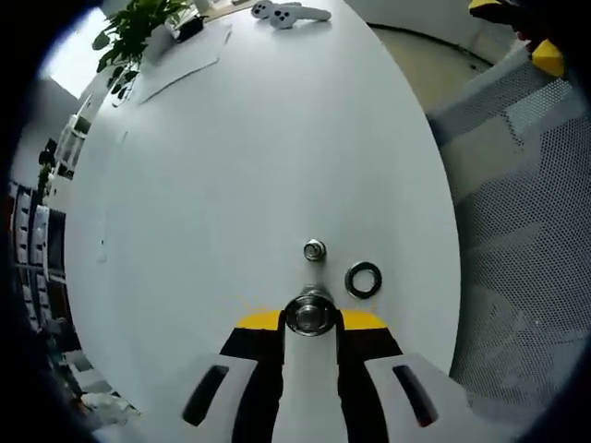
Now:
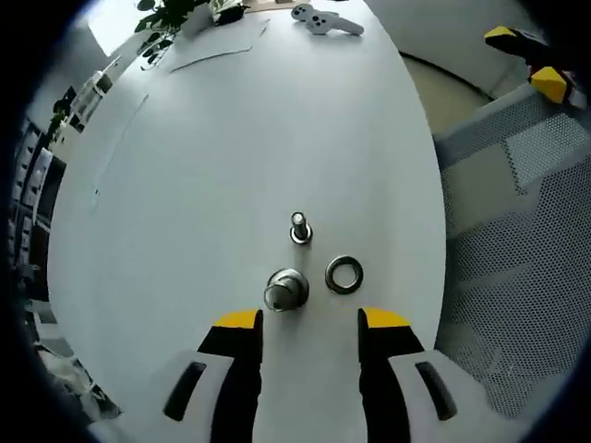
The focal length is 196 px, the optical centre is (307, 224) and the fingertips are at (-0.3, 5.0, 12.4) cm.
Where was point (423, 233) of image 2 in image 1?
[433, 224]
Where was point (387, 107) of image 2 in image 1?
[374, 96]
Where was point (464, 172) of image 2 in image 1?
[464, 147]
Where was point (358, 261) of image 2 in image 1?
[375, 265]
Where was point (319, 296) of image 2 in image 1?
[342, 303]
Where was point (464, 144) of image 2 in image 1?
[460, 117]
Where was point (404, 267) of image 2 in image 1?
[418, 261]
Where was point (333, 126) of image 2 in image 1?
[323, 129]
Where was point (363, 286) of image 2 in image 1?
[383, 288]
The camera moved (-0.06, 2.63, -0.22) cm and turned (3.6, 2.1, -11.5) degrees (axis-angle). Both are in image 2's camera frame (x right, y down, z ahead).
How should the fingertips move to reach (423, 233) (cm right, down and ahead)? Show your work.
Match in image 1: (433, 224)
Lens distortion: large, but it has little effect on this depth
With the camera's turn undone = (433, 224) rotated by (-3.6, -2.1, 11.5) degrees = (420, 260)
Shift in y = 260 − 233 = 27 px
Pixels from centre = 260 − 224 = 36 px
Depth = (focal length × move down − pixels from centre × move ahead) / shift = (196 × 2.63 − 36 × (-0.22)) / 27 = (515.48 − (-7.92)) / 27 = 523.4 / 27 = 19.4 cm
Right of the camera ≈ 13.1 cm
Down from the camera ≈ 1.1 cm
Offset = (right, down, depth) − fingertips = (13.1, 1.1, 19.4) − (-0.3, 5.0, 12.4) = (13.4, -3.9, 7.0) cm
Between the fingers? no
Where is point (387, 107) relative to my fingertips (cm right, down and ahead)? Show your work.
Match in image 1: (374, 96)
Lens distortion: too large to triangulate
Estimated depth ≈ 22.6 cm
Right of the camera ≈ 11.3 cm
Down from the camera ≈ -16.6 cm
Offset = (right, down, depth) − fingertips = (11.3, -16.6, 22.6) − (-0.3, 5.0, 12.4) = (11.6, -21.6, 10.2) cm
Between the fingers? no
